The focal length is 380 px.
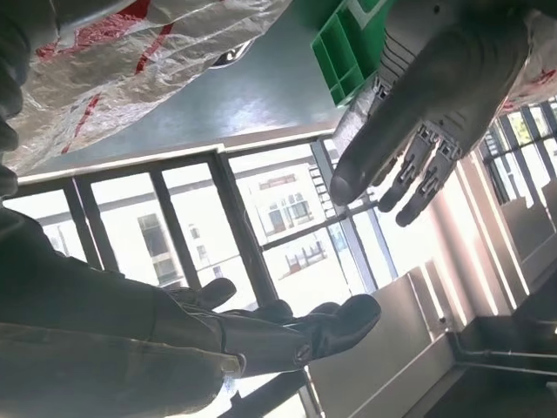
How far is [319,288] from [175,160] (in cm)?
182.7

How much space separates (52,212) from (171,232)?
84.7 centimetres

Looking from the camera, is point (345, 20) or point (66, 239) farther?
point (66, 239)

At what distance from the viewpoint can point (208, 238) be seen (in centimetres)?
319.5

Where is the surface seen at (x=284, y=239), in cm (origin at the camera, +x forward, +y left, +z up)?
(364.5, -5.4, -29.3)

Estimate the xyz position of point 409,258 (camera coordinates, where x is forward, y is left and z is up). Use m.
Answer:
(3.963, -1.382, -0.521)

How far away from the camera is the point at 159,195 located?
10.051ft

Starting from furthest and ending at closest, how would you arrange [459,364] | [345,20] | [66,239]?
[459,364]
[66,239]
[345,20]

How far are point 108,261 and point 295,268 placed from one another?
1.685 metres

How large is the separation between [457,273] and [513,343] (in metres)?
0.742

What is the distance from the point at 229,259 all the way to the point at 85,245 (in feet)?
3.728

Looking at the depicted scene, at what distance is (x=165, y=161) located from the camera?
10.369ft

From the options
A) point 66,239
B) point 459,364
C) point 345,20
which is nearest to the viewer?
point 345,20

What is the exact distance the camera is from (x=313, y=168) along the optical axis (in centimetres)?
406.5

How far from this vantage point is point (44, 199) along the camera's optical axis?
8.393 feet

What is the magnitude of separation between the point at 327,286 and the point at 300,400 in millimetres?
1105

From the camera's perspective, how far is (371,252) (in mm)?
4051

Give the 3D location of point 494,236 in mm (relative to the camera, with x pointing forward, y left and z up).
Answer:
(3418, -1973, -251)

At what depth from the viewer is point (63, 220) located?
2.581 m

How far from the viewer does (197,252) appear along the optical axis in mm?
3098

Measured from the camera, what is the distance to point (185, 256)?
302.5cm

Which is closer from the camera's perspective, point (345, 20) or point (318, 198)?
point (345, 20)
